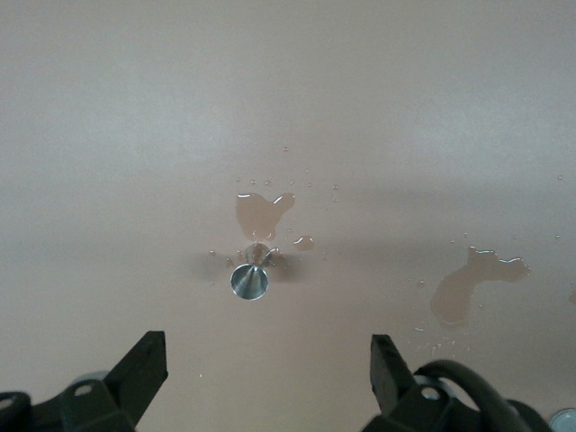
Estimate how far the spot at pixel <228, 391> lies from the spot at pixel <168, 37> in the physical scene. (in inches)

approx. 22.5 in

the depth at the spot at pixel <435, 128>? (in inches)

approx. 20.5 in

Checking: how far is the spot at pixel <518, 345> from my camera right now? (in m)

approx. 0.583 m

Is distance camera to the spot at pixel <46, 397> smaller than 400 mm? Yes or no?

no

